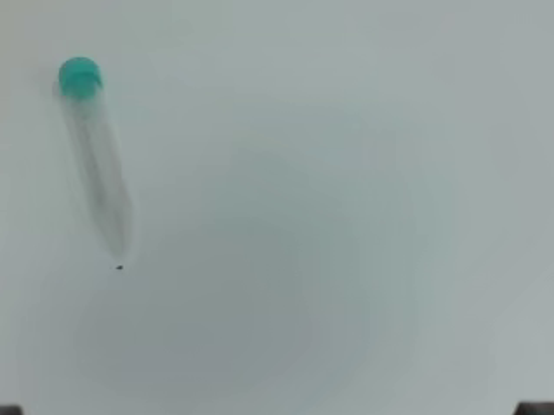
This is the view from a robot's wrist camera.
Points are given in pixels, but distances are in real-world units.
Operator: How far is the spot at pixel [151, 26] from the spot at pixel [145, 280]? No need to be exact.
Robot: 17 centimeters
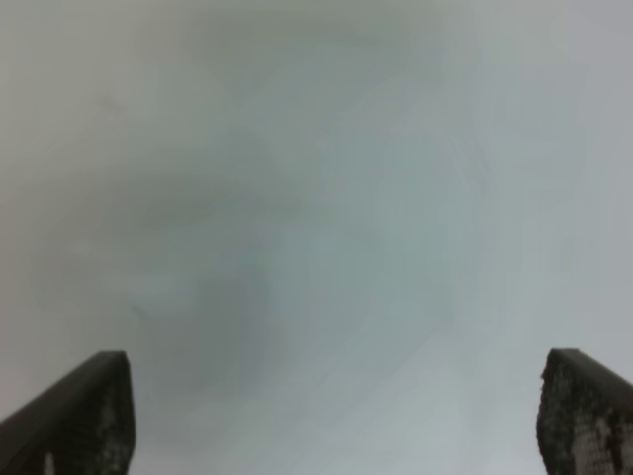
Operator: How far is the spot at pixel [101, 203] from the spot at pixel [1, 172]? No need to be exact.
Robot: 6 centimeters
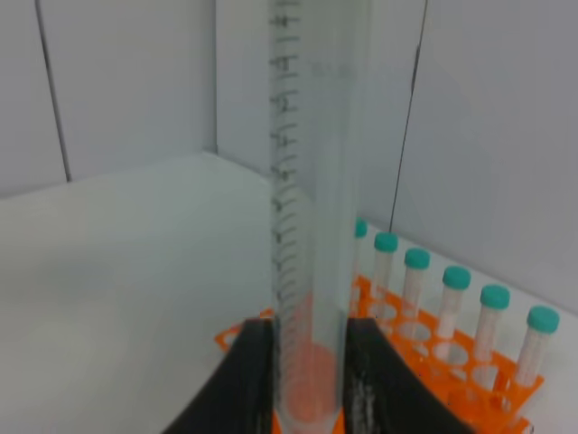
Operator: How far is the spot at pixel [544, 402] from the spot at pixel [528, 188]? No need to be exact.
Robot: 25 centimeters
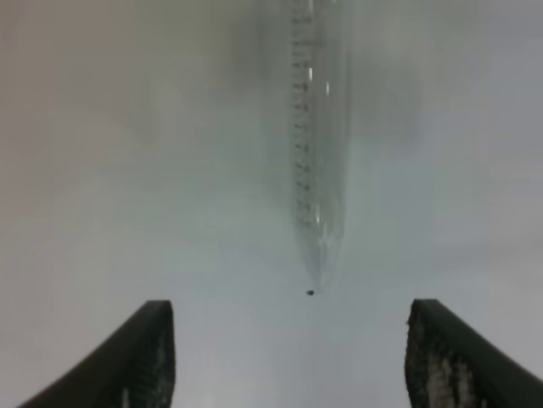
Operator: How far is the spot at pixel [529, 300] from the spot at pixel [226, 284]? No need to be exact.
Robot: 12 centimeters
